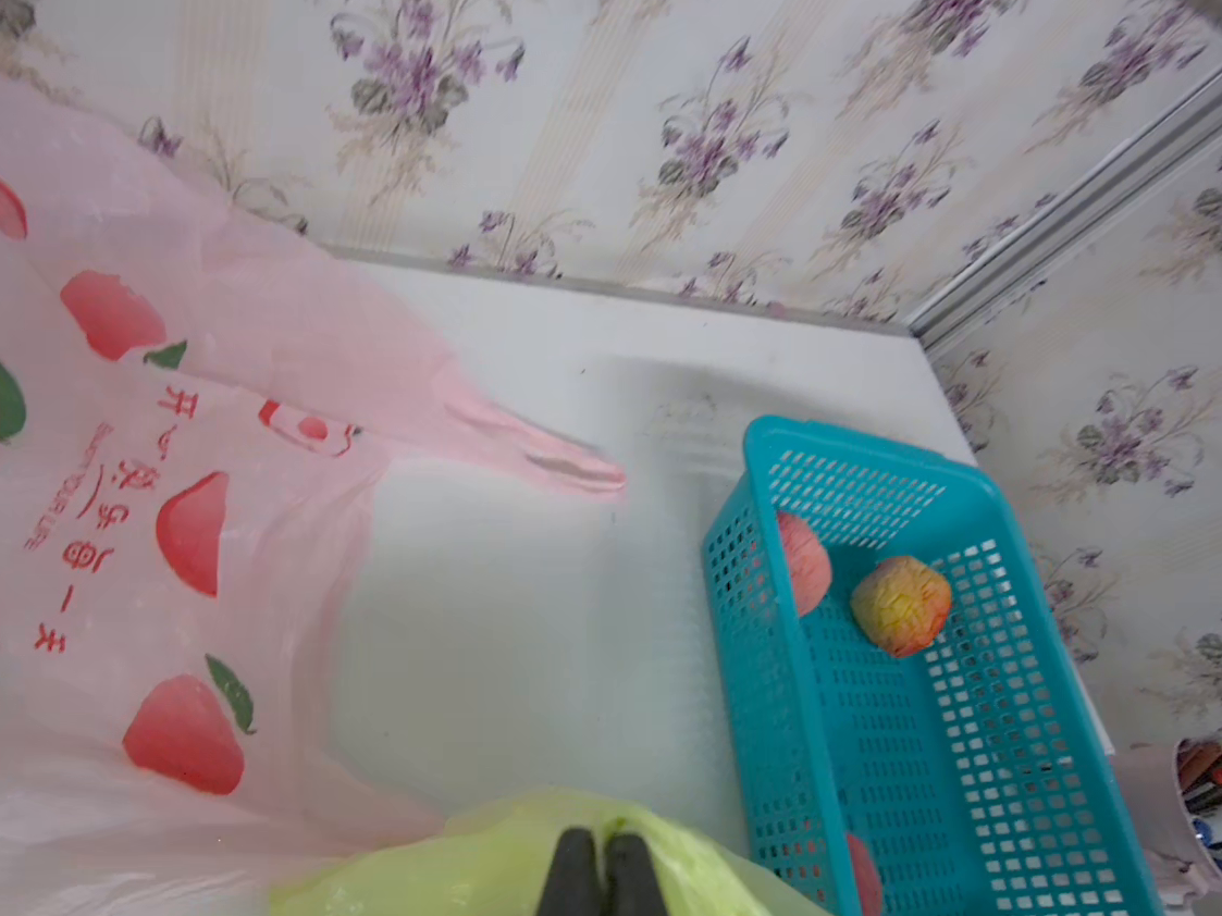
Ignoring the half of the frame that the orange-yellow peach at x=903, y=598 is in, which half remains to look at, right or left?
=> Left
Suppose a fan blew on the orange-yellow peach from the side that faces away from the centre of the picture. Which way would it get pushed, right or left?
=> Left
